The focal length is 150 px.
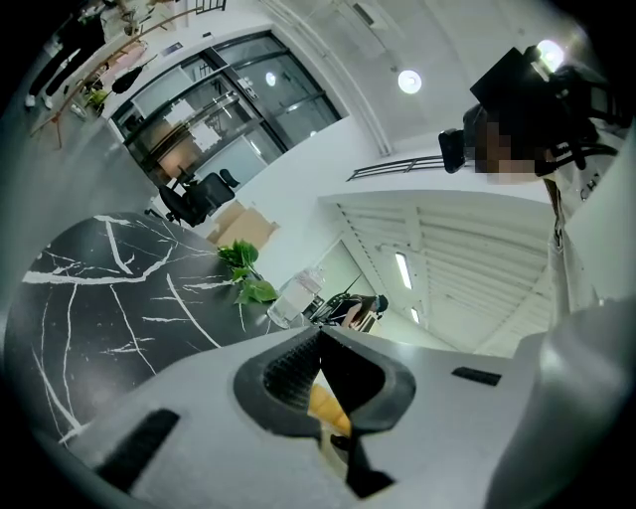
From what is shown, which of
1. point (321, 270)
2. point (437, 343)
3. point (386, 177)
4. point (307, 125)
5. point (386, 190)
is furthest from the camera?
point (437, 343)

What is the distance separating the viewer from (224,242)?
2442 mm

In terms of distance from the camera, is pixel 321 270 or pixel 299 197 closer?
pixel 321 270

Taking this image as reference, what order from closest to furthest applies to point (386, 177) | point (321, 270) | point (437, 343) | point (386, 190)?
point (321, 270), point (386, 190), point (386, 177), point (437, 343)

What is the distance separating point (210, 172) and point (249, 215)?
1273mm

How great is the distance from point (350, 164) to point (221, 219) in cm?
315.8

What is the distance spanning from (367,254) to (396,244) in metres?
1.305

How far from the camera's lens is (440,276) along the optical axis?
2.471 metres

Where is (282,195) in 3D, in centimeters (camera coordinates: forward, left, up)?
(291.7, 72.4, 121.0)

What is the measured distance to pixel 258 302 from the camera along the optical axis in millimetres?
401

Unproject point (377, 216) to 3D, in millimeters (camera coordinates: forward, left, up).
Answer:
(2836, -1178, 761)

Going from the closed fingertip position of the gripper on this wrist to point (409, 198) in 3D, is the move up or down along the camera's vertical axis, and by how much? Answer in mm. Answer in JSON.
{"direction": "up", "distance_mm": 743}

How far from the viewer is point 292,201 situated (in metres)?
3.040

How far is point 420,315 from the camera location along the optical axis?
3965 mm

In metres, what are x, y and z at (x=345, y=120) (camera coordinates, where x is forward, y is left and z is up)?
(2.990, -0.680, 3.340)

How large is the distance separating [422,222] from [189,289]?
2.664 meters

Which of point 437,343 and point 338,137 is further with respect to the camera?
point 437,343

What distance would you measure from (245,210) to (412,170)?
304.8 cm

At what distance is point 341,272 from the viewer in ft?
14.415

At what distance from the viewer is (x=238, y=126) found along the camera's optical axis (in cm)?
228.0

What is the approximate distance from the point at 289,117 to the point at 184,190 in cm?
274.7

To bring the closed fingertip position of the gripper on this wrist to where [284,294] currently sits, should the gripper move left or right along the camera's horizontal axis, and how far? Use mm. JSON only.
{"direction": "left", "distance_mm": 98}

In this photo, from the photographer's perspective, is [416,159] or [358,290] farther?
[358,290]

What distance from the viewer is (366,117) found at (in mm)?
2954

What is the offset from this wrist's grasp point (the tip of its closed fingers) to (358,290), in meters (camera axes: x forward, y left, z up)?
(4.845, -1.363, -1.198)

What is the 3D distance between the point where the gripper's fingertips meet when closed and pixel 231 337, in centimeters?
17.7

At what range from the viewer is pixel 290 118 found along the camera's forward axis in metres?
2.708
